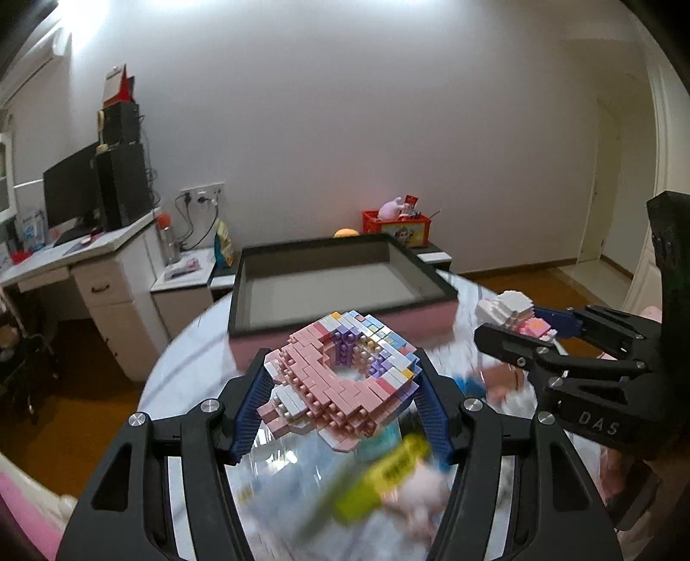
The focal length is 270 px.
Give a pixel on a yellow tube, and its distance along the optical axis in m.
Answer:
(384,475), 0.161 m

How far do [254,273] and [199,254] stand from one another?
980 mm

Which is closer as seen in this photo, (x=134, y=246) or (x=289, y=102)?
(x=134, y=246)

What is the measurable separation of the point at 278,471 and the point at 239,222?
132.0 cm

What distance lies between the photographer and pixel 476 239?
5.640 feet

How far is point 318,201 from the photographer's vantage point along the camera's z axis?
1.358 metres

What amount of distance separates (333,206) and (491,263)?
4.471ft

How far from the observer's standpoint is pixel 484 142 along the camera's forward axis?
54.19 inches

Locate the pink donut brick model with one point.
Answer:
(341, 371)

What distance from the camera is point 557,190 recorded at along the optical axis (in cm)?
168.3

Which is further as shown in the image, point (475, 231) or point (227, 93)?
point (475, 231)

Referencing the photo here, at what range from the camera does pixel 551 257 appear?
2.045 m

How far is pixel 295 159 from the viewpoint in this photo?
122.1 cm

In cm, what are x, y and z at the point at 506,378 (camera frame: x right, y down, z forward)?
(16.0, 9.0, 20.5)

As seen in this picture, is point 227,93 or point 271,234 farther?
point 271,234

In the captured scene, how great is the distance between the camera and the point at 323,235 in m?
1.457

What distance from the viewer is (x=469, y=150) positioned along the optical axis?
138.9 centimetres

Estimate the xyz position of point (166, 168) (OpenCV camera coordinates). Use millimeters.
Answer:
(-890, -594, 1063)

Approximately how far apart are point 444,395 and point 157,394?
29.6cm
